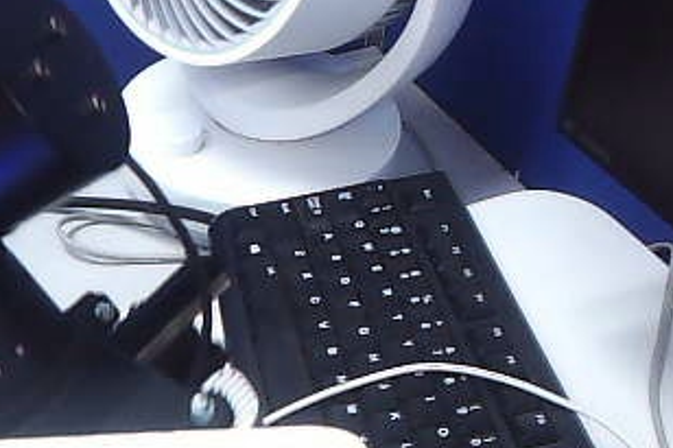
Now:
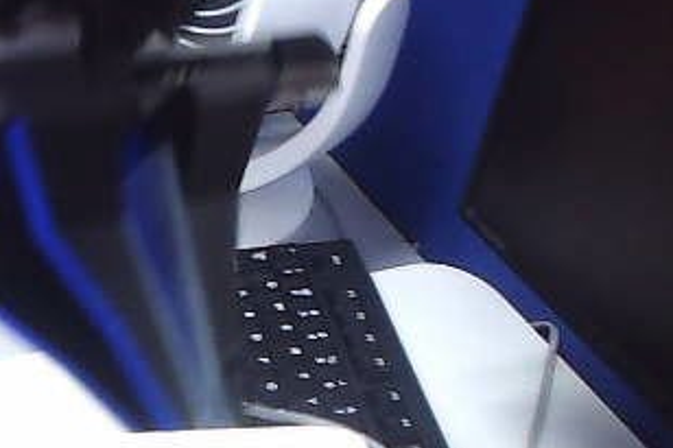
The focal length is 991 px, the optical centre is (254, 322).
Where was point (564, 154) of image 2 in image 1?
[672, 47]
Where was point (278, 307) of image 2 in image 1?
[366, 247]
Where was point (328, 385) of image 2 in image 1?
[425, 326]
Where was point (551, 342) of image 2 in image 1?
[672, 263]
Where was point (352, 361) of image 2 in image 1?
[450, 299]
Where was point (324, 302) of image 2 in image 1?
[416, 239]
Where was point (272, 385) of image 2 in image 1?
[363, 330]
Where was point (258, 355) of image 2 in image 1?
[348, 299]
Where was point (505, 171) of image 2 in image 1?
[606, 75]
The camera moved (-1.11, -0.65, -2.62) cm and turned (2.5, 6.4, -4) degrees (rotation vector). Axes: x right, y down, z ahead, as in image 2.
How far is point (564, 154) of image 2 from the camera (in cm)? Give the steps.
Match in image 1: (672, 47)
Lens distortion: small
Corrected for the turn = (672, 47) rotated by (-2.5, -6.4, 4) degrees = (559, 127)
Disparity in y = 127 - 154 = -27 px
Pixels from centre = 127 - 322 = -195 px
Depth = (focal length · move down - pixels from centre · move ahead) / disparity = (991 · (-0.65) - (-195) · (-2.62)) / (-27) = (-644.15 - 510.9) / (-27) = -1155.05 / (-27) = 42.8 cm
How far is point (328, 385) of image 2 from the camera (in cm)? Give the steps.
Match in image 1: (425, 326)
Lens distortion: small
Corrected for the turn = (425, 326) rotated by (-2.5, -6.4, 4) degrees = (311, 377)
Disparity in x = 311 - 328 = -17 px
Pixels from centre = 311 - 254 = 57 px
Depth = (focal length · move right - pixels from centre · move ahead) / disparity = (991 · (-1.11) - 57 · (-2.62)) / (-17) = (-1100.01 - (-149.34)) / (-17) = -950.67 / (-17) = 55.9 cm
